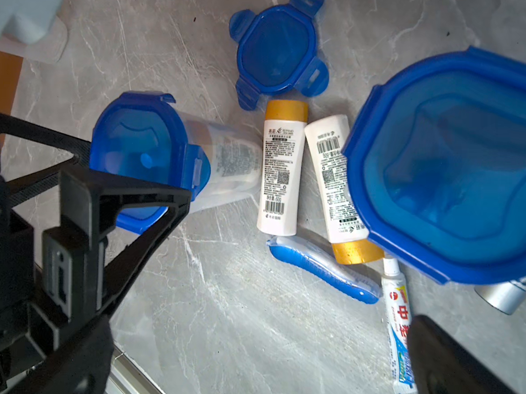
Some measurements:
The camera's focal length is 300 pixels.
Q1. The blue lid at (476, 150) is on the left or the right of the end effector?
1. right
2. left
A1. 1

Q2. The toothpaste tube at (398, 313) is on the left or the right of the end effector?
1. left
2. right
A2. 2

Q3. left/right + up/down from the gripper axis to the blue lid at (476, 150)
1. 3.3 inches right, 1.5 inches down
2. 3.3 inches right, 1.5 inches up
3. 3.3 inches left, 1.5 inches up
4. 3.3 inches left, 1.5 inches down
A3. 2

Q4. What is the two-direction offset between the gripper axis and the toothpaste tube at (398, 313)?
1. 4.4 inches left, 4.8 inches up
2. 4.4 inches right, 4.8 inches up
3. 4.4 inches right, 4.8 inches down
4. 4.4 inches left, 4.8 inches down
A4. 3

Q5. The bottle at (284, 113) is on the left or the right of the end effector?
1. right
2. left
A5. 1

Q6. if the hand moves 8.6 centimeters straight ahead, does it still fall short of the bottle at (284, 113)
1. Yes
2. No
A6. 1

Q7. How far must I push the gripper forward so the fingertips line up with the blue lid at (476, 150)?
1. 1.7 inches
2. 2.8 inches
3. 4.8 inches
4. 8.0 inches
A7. 1

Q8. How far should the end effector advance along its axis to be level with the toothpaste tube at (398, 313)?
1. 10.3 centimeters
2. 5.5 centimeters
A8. 1

